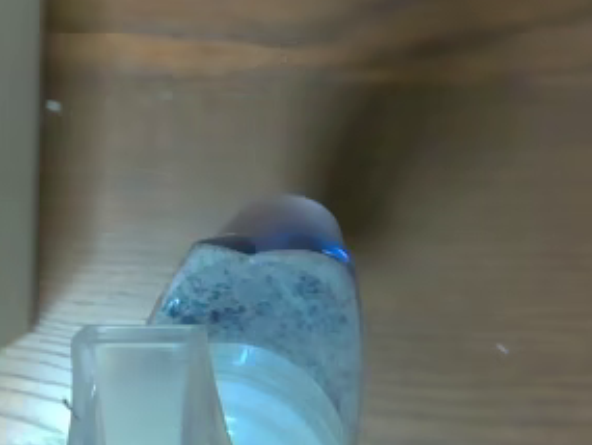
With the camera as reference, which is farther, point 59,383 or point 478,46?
point 59,383

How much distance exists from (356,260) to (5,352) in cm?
18.1

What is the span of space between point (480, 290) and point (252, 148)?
0.12 meters

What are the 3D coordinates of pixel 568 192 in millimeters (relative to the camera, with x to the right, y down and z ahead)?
(110, -12, 307)

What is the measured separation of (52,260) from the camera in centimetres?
31.8

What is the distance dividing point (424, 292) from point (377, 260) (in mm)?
25

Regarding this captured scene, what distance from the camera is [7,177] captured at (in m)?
0.28

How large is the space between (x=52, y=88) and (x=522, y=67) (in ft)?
0.68

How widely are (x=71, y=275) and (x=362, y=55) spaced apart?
0.17 m

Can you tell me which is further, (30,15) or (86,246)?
(86,246)

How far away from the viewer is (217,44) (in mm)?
307

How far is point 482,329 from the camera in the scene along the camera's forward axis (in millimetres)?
313

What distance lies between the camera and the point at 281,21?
1.002ft

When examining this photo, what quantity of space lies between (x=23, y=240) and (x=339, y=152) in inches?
5.96

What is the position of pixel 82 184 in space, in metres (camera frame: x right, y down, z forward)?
(-0.103, -0.019, 0.314)

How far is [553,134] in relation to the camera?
0.30 meters

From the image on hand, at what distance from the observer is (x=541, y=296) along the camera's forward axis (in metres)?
0.31

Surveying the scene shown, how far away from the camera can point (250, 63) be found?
30.7 centimetres

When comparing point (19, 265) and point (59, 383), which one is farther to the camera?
point (59, 383)

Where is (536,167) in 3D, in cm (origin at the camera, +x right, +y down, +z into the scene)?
(9.8, -2.2, 30.6)

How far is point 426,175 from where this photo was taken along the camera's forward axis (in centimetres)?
30.8
